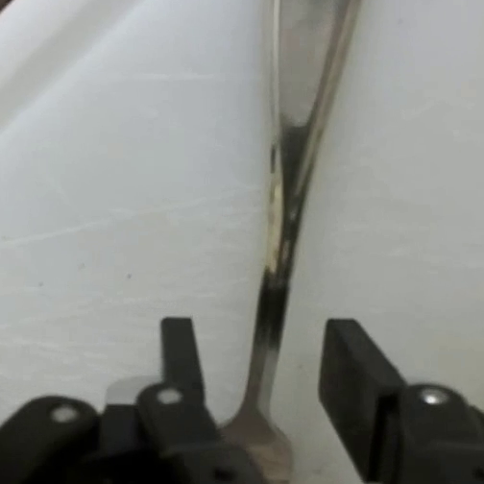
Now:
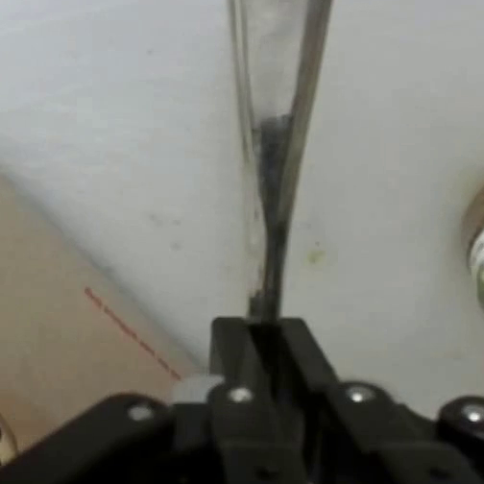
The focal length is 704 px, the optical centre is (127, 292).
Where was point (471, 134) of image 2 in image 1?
out of view
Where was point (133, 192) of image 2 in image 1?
hidden
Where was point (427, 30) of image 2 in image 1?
[438, 249]
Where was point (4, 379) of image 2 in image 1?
out of view
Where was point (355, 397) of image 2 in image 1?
on the gripper
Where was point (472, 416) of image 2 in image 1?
on the gripper
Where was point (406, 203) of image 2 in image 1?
hidden
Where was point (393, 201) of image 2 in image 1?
hidden
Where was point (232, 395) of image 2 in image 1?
on the gripper
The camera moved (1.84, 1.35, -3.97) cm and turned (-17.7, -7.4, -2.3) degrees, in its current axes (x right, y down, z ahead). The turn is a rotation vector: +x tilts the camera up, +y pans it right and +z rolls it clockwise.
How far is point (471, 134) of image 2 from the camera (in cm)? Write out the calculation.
In image 1: out of view, so can't triangulate
Depth by eye ≈ 20.7 cm
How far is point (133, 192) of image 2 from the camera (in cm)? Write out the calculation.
In image 1: hidden, so can't triangulate
Depth by eye ≈ 24.4 cm
